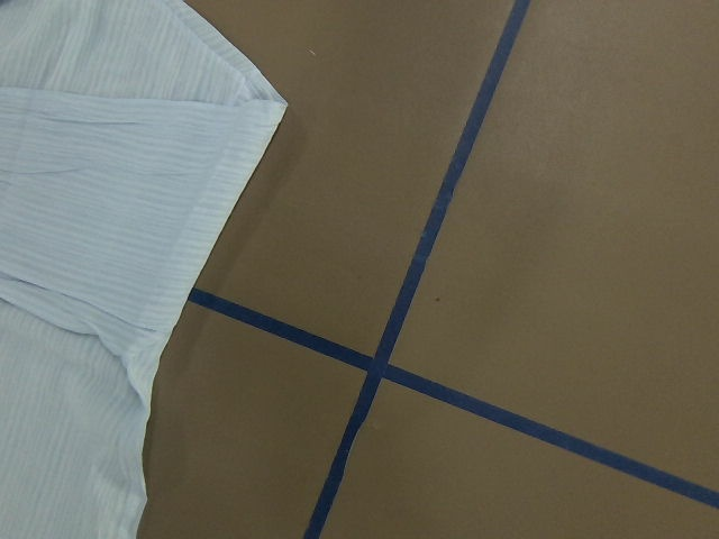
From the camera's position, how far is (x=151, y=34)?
1.193ft

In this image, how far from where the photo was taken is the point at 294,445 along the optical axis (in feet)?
1.132

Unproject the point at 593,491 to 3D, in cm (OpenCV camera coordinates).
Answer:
(15.1, 14.5, 33.6)

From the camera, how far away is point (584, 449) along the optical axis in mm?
338

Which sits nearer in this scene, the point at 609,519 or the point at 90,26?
the point at 609,519

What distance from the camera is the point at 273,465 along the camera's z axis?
0.345 metres

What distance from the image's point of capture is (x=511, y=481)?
339 millimetres

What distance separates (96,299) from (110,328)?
23 millimetres

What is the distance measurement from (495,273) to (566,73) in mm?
144

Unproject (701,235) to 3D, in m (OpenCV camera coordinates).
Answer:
(0.225, -0.022, 0.342)

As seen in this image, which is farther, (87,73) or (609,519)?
(87,73)

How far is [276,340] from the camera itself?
0.349 meters

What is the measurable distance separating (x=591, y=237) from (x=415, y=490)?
0.204 m

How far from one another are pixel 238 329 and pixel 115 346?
3.16 inches

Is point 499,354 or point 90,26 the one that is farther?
point 90,26

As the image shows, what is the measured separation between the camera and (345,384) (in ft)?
1.135

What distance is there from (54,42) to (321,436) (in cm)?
33.3

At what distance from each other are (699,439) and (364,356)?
0.733 ft

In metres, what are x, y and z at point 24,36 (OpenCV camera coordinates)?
(-0.240, -0.165, 0.367)

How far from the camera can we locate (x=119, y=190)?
357mm

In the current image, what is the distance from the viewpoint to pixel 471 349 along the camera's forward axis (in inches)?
13.55
